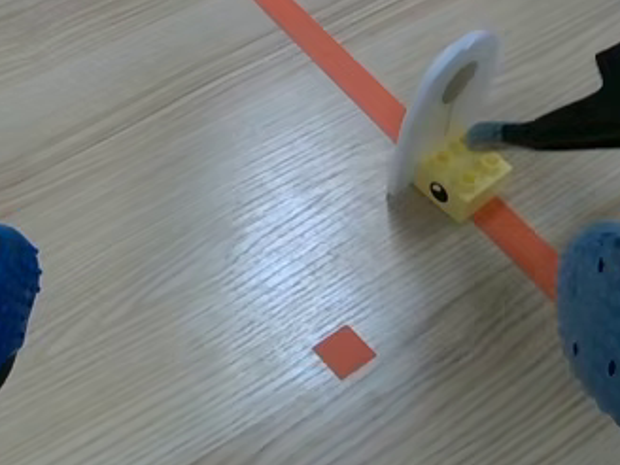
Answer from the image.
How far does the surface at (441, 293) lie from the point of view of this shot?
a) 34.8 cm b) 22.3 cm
a
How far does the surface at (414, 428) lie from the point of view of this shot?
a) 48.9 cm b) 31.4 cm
b
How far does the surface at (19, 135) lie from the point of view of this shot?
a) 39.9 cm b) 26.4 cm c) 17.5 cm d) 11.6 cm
a
